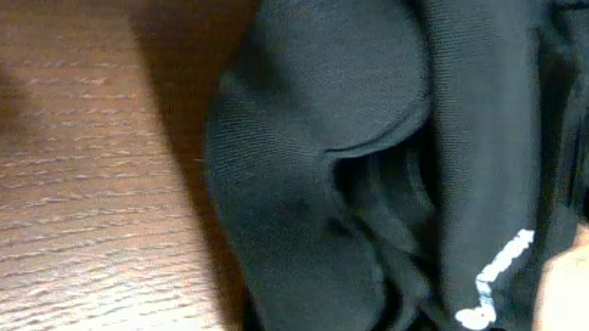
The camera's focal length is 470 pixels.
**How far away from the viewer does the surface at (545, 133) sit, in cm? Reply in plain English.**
The estimated depth of the surface at (545, 133) from the camera is 18.6 centimeters.

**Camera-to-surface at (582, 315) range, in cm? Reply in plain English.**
By my estimate, the surface at (582, 315) is 35.3 centimeters from the camera.

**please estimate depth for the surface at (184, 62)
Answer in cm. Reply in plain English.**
The camera sees the surface at (184, 62) at a depth of 15.6 centimeters.

